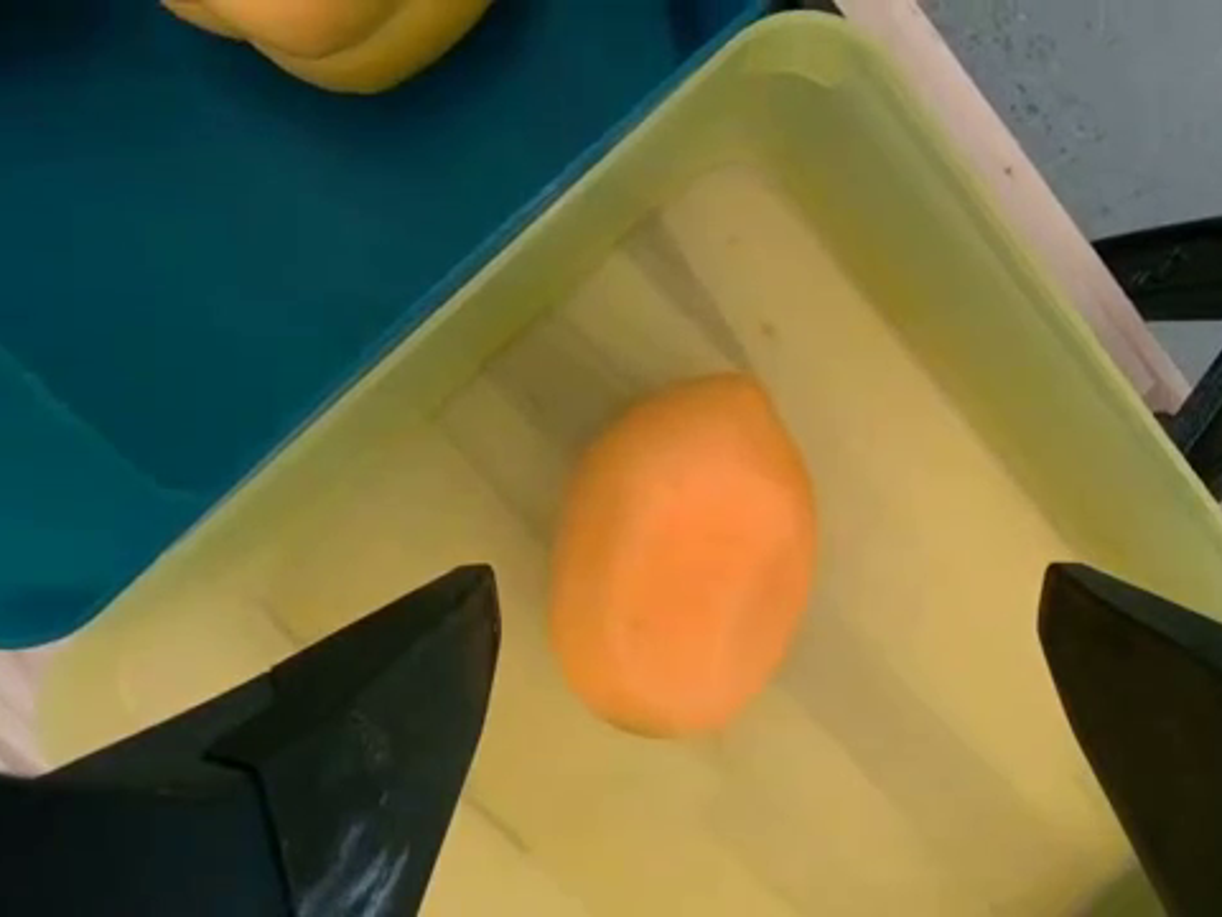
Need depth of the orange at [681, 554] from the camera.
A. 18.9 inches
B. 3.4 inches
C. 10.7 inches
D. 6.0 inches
D
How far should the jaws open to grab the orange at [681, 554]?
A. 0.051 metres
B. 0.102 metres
A
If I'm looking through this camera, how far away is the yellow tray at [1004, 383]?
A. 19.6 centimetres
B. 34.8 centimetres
A
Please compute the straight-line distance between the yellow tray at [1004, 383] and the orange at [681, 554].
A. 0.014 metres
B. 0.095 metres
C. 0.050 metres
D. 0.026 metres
B
